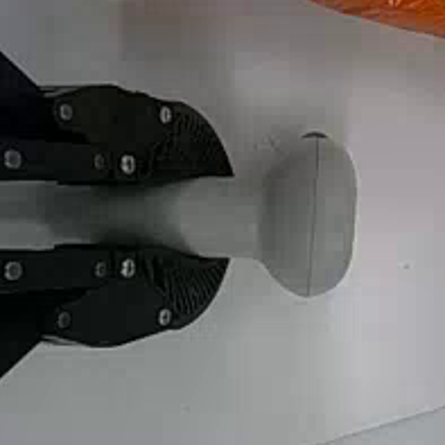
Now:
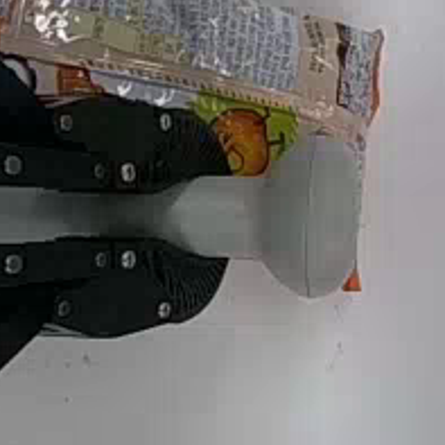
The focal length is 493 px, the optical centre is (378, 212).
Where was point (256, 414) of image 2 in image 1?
[426, 220]
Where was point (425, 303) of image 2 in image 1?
out of view
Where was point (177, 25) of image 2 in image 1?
out of view
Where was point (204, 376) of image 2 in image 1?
[380, 173]
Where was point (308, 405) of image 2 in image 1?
out of view
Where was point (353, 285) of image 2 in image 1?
out of view
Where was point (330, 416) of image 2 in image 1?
out of view
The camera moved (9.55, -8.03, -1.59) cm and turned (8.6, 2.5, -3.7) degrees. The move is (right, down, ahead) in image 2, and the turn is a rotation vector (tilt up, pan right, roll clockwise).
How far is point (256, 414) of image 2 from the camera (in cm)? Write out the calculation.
Same point in image 1: (426, 220)
Lens distortion: small
Corrected for the turn = (426, 220) rotated by (-8.6, -2.5, 3.7) degrees = (402, 297)
Disparity in x = 402 − 256 = 146 px
Pixels from centre = 402 − 378 = 24 px
Depth = (focal length × move right − pixels from centre × move ahead) / disparity = (493 × 9.55 − 24 × (-1.59)) / 146 = (4708.15 − (-38.16)) / 146 = 4746.31 / 146 = 32.5 cm
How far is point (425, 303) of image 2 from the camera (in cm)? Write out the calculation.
Same point in image 1: out of view, so can't triangulate
Estimated depth ≈ 41.0 cm
